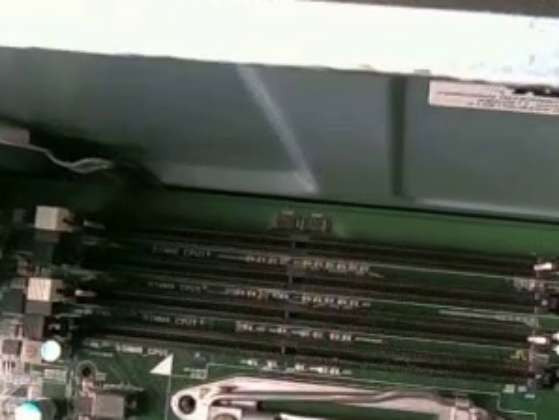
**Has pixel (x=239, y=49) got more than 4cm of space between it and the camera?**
Yes

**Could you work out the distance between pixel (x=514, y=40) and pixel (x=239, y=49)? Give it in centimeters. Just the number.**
2.7

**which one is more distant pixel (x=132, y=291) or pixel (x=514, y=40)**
pixel (x=132, y=291)

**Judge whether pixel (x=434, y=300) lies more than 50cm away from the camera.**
No

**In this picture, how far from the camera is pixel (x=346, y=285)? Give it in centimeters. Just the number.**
21.5

